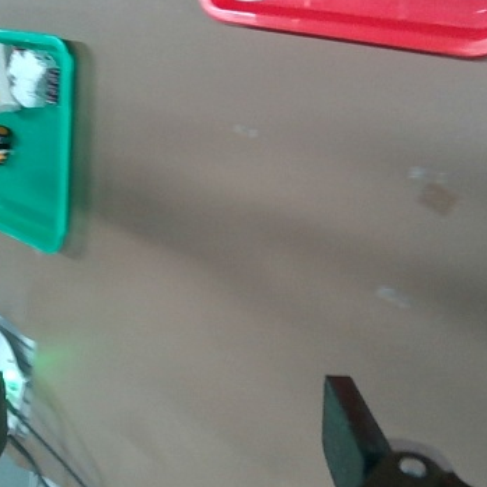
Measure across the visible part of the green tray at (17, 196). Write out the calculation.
Actual size ≈ 33.0 cm
Opposite edges: (19, 31), (19, 239)
Apparent size = 239 - 31 = 208 px
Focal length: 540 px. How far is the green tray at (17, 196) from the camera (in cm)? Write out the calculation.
Distance = focal length × actual size / apparent size = 540 × 33.0 / 208 = 85.7 cm
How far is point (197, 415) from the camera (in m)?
0.75
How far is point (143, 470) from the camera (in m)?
0.84
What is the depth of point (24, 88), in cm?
80.7
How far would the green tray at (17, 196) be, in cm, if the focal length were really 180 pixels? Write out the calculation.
Distance = focal length × actual size / apparent size = 180 × 33.0 / 208 = 28.6 cm
